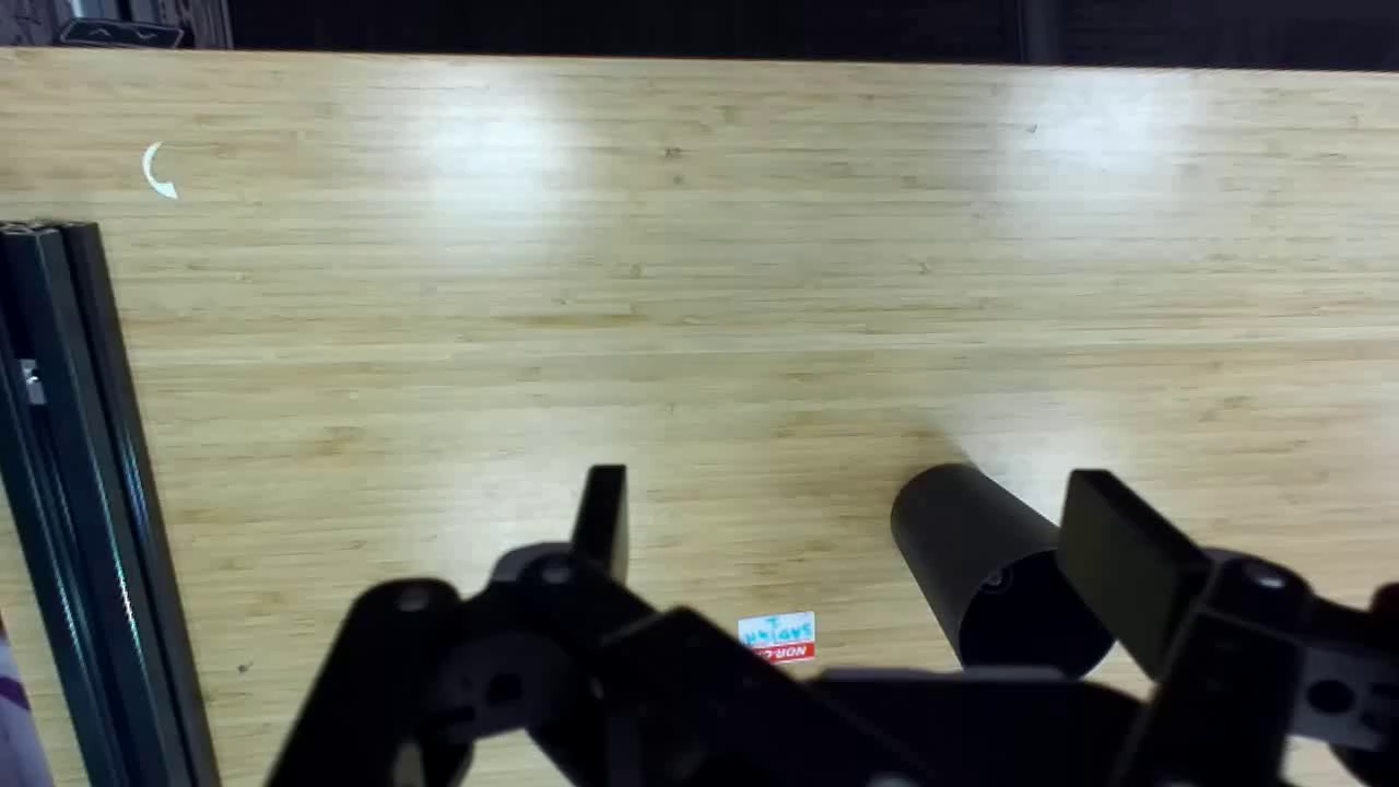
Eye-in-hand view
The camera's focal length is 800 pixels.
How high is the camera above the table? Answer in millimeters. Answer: 436
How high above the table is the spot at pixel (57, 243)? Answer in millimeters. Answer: 29
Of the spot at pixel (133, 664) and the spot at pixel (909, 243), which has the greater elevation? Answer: spot at pixel (133, 664)
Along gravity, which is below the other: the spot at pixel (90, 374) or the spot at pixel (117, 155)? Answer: spot at pixel (117, 155)
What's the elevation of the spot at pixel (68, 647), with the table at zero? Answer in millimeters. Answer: 36
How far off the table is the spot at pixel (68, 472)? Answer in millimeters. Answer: 37
